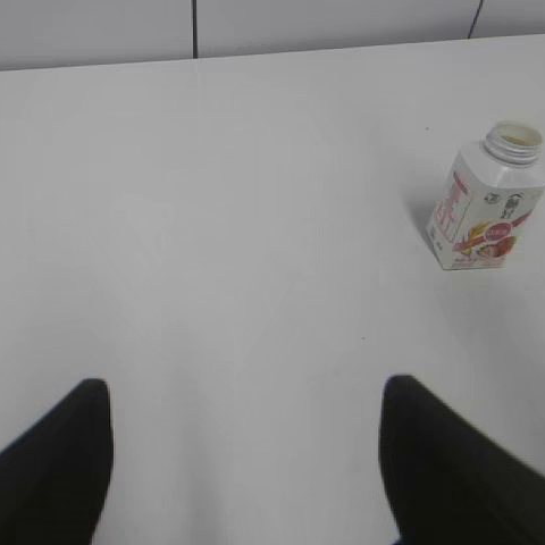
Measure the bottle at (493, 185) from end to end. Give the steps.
Physical span ~ 12.7 cm
Edge pixels: (452, 269), (525, 124)
Apparent span = sqrt((525 - 452)**2 + (269 - 124)**2) = 162 px
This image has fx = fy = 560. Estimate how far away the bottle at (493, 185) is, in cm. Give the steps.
Depth = focal length * physical span / apparent span = 560 * 12.7 / 162 = 43.9 cm
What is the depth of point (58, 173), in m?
0.560
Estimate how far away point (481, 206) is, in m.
0.413
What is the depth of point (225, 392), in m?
0.392
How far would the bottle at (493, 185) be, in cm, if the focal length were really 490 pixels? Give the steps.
Depth = focal length * physical span / apparent span = 490 * 12.7 / 162 = 38.4 cm
